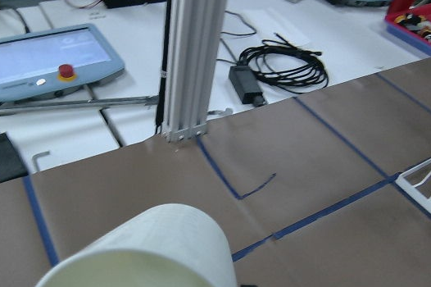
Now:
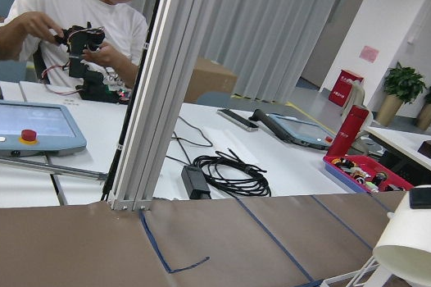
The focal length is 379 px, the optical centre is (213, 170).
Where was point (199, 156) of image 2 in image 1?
[244, 49]
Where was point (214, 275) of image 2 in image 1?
[284, 192]
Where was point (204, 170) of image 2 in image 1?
[252, 65]
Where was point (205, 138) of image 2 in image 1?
[247, 25]
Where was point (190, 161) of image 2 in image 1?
[235, 59]
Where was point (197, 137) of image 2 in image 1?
[238, 25]
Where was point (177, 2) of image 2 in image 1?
out of view
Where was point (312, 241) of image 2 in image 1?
[383, 130]
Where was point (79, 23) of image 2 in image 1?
out of view
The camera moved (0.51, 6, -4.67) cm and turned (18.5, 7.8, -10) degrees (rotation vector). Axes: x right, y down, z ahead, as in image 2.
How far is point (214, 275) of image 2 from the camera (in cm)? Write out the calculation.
Same point in image 1: (284, 192)
Lens distortion: small
Corrected for the turn = (284, 192) rotated by (-18.5, -7.8, 10) degrees = (219, 328)
Shift in y = 328 - 275 = 53 px
Pixels from centre = 328 - 170 = 158 px
Depth = (focal length * move down - pixels from centre * move ahead) / shift = (379 * 6 - 158 * (-4.67)) / 53 = (2274 - (-737.86)) / 53 = 3011.86 / 53 = 56.8 cm
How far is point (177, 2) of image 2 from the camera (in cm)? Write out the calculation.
Same point in image 1: out of view, so can't triangulate
Estimated depth ~ 46.4 cm
